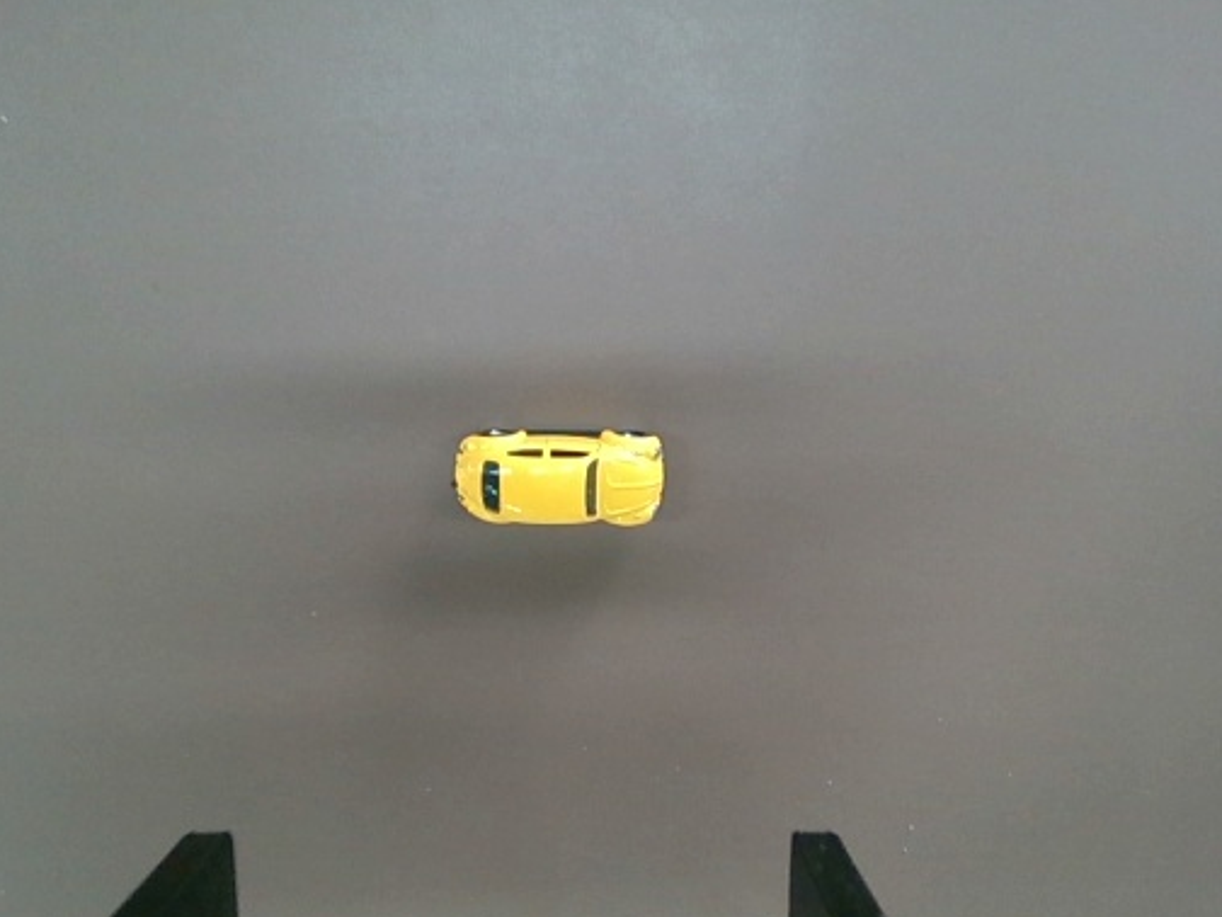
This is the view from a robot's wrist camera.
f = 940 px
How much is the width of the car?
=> 4.7 centimeters
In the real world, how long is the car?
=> 10.5 centimeters
